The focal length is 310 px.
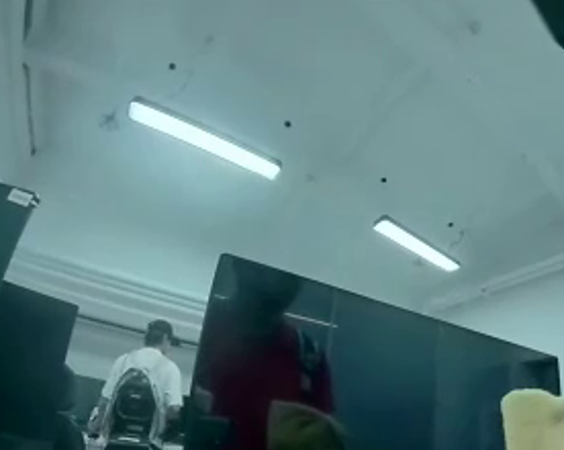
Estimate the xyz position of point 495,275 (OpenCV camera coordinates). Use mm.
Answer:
(2803, 555, 3415)

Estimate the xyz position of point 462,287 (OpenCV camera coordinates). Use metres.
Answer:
(2.471, 0.789, 3.715)

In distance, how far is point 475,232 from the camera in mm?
3341

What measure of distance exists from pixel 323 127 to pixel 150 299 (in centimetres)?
225.5

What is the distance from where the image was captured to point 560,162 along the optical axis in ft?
7.385

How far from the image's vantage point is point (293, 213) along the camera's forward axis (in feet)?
12.312

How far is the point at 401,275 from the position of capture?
4263 mm

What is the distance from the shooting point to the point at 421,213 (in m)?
3.368

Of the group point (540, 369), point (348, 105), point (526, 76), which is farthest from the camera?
point (348, 105)

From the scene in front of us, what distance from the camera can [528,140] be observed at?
7.366 feet

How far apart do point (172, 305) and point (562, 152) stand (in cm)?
404.9

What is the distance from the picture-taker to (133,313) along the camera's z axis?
3288 millimetres

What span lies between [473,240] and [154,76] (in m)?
3.849

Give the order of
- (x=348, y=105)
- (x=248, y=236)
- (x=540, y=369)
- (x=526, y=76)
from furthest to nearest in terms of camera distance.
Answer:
(x=248, y=236) → (x=348, y=105) → (x=526, y=76) → (x=540, y=369)

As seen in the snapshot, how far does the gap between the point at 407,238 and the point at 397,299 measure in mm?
1795

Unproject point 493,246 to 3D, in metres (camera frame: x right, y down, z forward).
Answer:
(2.706, 0.156, 3.408)

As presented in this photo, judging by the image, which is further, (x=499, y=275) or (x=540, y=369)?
(x=499, y=275)

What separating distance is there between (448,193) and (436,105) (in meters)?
1.060

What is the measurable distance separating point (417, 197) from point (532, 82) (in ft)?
5.394

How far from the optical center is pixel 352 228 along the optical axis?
12.397 feet

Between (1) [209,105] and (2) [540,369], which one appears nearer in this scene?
(2) [540,369]

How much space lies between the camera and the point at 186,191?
12.263 feet
